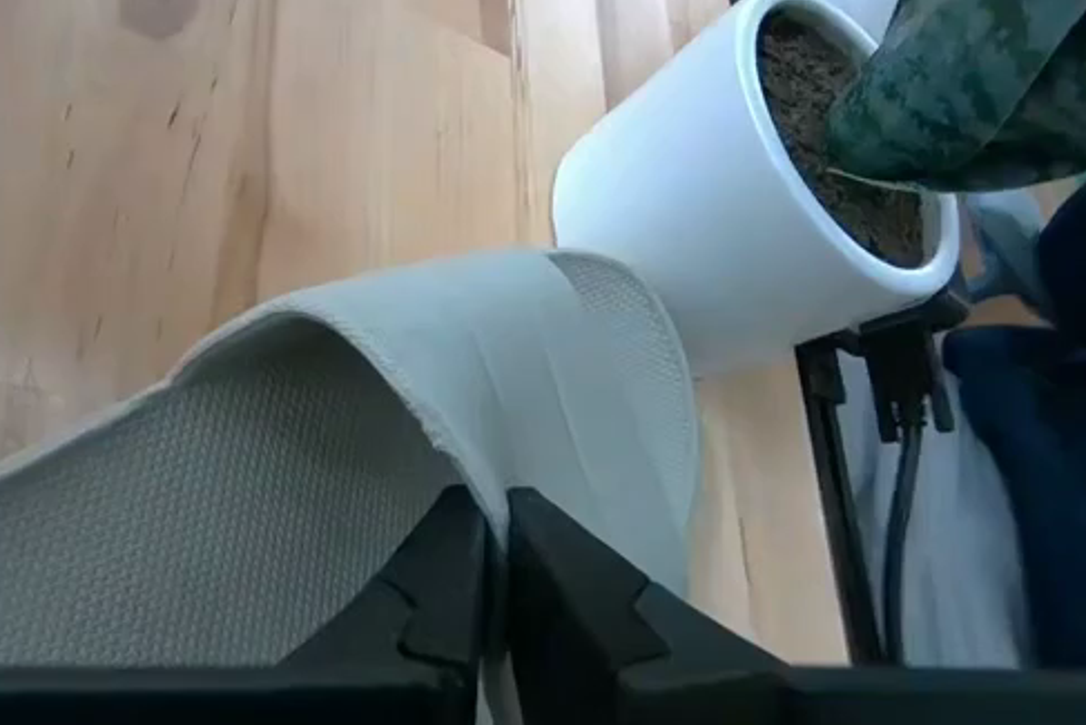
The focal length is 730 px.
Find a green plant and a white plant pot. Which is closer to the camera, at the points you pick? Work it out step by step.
Green plant: at (995, 99), depth ≈ 14.9 cm
White plant pot: at (683, 199), depth ≈ 18.9 cm
Compare the depths: 14.9 < 18.9
Closer: green plant
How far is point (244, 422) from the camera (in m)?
0.142
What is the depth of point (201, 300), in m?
0.166
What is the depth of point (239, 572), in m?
0.137
